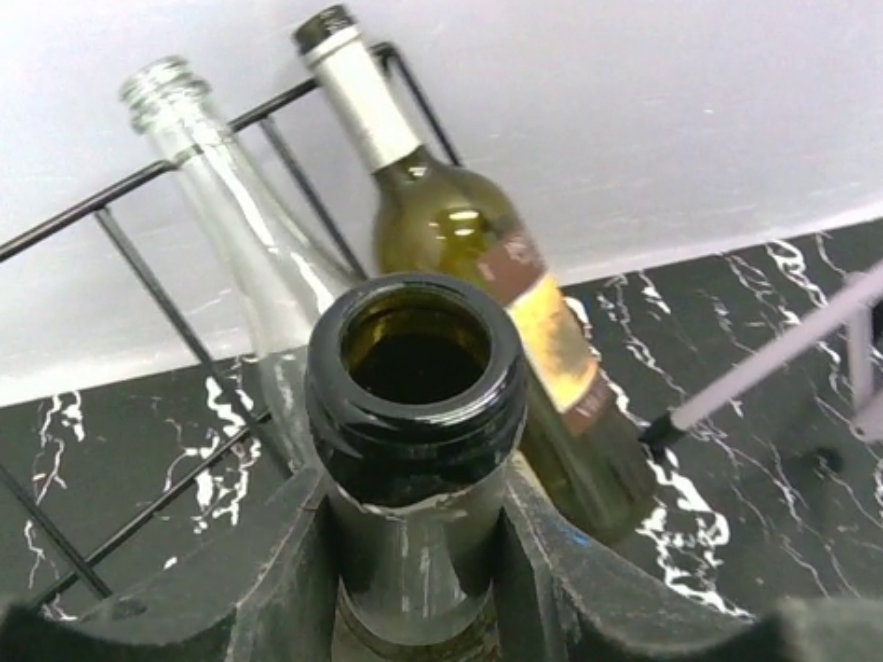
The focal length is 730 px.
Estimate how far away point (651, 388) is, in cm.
49.7
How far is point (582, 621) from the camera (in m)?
0.07
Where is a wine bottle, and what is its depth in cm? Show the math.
Pixel: (446, 219)
Endpoints: (296, 31), (650, 512)
Size in the image = sqrt((650 - 296)^2 + (512 - 31)^2) = 597 px
True size ≈ 29.0 cm
Distance from the camera = focal length * true size / size in the image = 730 * 29.0 / 597 = 35.5 cm
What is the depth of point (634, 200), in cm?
51.4
